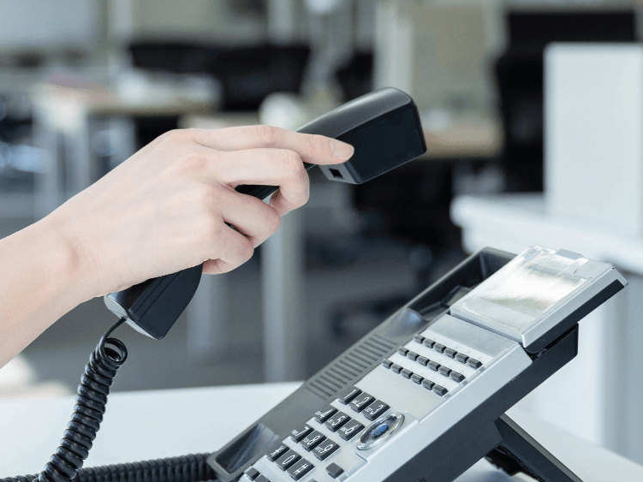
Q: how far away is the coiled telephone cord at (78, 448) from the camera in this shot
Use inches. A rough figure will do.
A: 31 in.
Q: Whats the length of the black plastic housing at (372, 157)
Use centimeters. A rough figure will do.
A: 21 cm.
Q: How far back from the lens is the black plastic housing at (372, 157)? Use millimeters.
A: 799 mm.
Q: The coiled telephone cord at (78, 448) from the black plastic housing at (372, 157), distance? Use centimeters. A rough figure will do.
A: 24 cm.
